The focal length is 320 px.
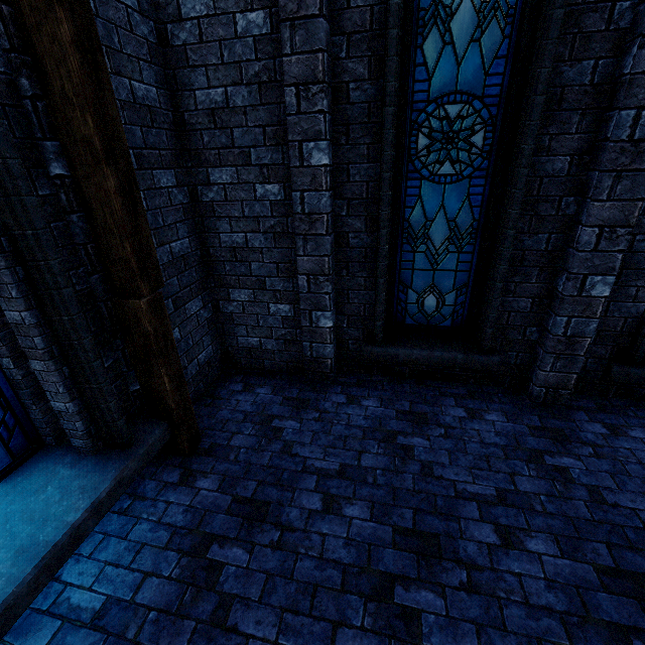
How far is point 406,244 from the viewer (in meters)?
4.11

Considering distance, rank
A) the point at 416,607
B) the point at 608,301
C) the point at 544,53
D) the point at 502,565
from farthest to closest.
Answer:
1. the point at 608,301
2. the point at 544,53
3. the point at 502,565
4. the point at 416,607

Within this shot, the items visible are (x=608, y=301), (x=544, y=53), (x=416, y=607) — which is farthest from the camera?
(x=608, y=301)

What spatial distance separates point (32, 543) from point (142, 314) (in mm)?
1713

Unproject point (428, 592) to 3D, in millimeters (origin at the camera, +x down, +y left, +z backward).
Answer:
(1976, -779, -2363)

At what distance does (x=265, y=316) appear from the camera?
178 inches

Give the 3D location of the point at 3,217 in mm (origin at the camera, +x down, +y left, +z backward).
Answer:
(-652, 1973, -1995)

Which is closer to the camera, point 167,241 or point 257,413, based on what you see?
point 167,241

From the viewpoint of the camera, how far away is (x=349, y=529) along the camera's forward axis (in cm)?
279

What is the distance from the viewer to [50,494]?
8.08 ft

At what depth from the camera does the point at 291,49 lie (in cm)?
306

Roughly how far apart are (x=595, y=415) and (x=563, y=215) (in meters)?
2.43

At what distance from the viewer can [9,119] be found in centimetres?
208

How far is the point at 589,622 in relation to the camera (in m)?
2.18

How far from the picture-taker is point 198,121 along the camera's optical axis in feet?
11.8

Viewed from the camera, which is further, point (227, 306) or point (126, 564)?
point (227, 306)

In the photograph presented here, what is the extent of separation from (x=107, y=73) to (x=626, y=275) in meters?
5.14

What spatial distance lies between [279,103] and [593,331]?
4193 mm

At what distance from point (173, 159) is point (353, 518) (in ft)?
13.5

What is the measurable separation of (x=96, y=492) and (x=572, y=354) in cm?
493

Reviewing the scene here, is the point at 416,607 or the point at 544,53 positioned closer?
the point at 416,607

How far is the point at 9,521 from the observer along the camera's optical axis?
2270 mm

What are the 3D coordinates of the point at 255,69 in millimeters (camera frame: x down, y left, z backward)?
(-2553, 675, -3248)
